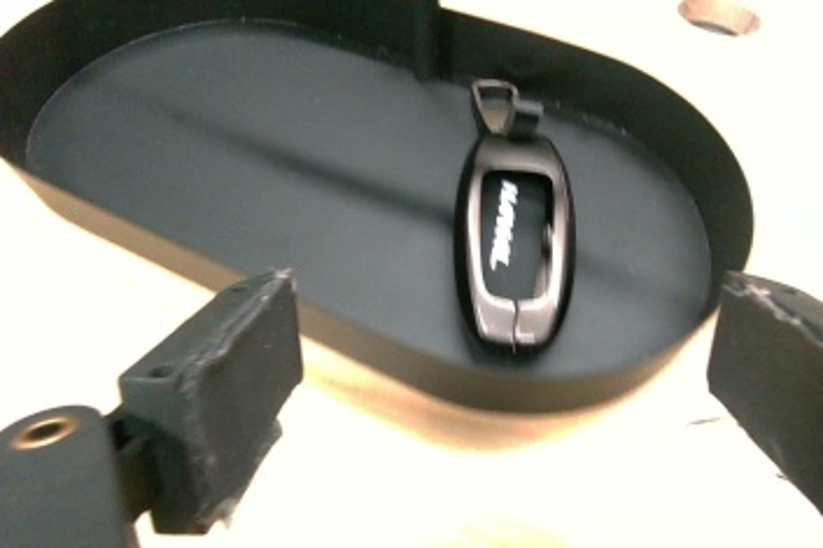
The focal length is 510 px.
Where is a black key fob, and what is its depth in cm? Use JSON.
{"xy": [514, 239], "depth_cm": 17.1}
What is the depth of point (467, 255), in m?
0.17
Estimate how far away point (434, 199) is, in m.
0.20
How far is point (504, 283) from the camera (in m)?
0.16
